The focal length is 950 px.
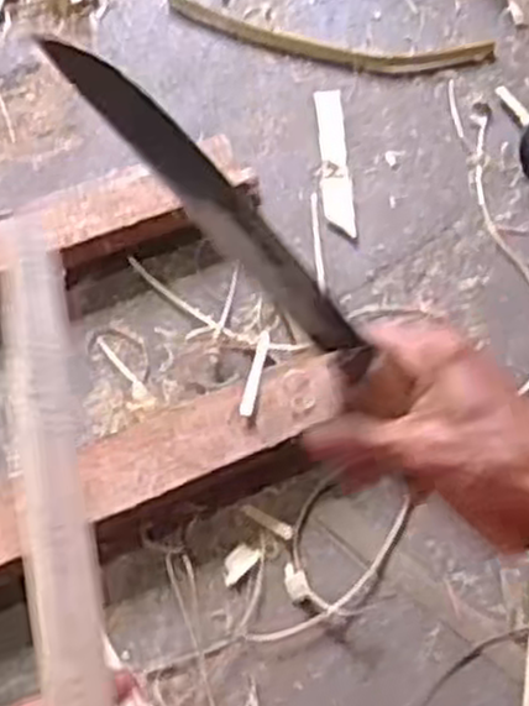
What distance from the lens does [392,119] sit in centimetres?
87.9

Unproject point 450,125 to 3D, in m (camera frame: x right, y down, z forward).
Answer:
(0.177, -0.215, 0.872)

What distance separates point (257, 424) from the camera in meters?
0.711

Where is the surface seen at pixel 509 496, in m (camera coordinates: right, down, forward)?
(0.101, 0.057, 0.400)

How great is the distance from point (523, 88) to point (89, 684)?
0.708 m

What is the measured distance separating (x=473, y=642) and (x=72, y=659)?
1.279 ft

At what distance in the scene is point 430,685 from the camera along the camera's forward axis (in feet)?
2.269

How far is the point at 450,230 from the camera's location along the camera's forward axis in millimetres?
824

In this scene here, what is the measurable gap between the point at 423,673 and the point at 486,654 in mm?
45

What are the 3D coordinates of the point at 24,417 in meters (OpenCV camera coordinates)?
(-0.097, 0.024, 0.411)

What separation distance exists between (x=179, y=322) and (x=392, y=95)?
1.011 ft

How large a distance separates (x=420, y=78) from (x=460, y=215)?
16.6 cm

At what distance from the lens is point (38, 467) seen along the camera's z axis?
0.406 metres

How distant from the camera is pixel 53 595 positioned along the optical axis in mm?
391

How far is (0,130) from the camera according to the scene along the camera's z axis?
35.36 inches

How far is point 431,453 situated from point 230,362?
393 mm

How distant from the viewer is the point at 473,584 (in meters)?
0.711

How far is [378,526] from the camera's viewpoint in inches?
28.75
